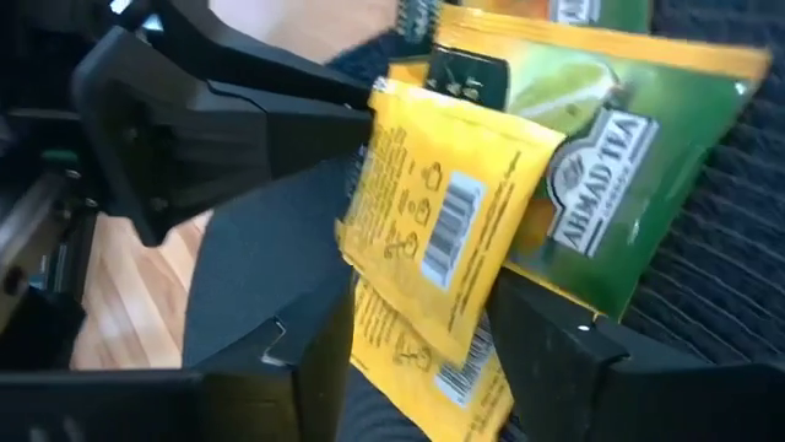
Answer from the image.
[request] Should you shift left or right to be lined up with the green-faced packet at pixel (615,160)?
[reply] right
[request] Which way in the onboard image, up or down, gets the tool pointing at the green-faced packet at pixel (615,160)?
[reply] up
